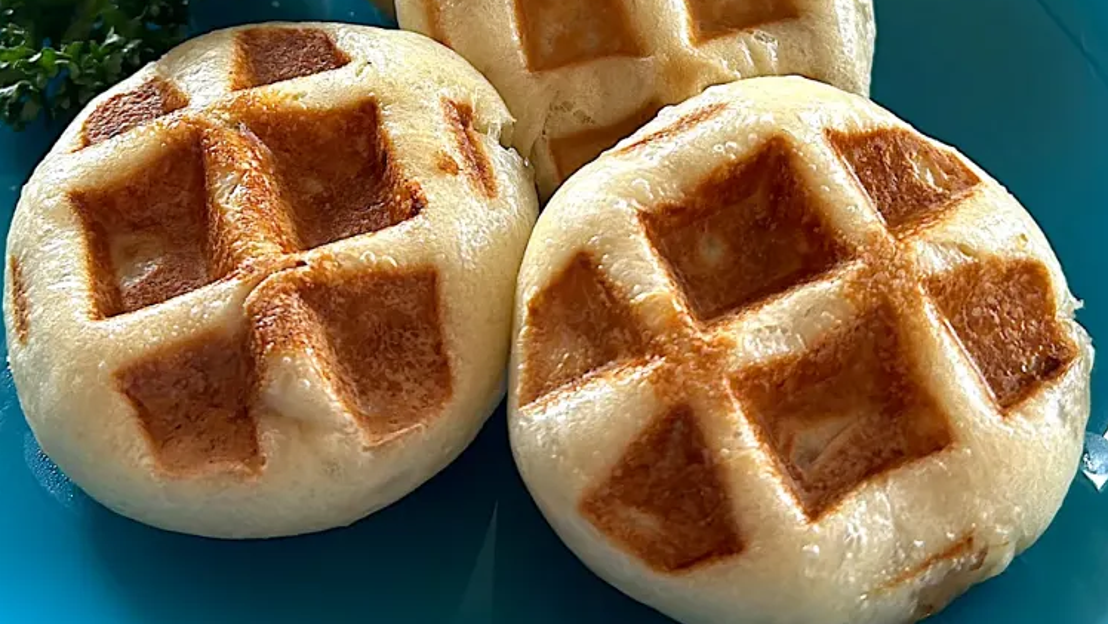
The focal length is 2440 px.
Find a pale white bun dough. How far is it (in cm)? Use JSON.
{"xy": [793, 366], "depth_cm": 30.7}
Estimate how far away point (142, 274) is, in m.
0.327
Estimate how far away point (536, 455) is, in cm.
30.3
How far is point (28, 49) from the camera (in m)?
0.364
